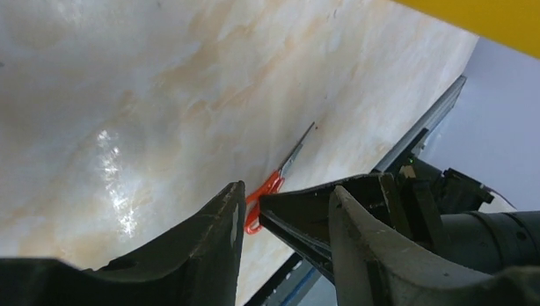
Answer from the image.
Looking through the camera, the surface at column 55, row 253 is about 6 inches away.
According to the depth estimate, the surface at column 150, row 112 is 6 inches from the camera.
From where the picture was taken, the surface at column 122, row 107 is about 5 inches away.
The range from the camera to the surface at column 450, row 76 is 26 inches.
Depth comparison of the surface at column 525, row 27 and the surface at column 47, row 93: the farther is the surface at column 525, row 27.
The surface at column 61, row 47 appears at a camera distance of 4 inches.
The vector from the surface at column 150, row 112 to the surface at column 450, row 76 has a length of 25 inches.
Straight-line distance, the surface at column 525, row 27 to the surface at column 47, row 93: 7 inches.
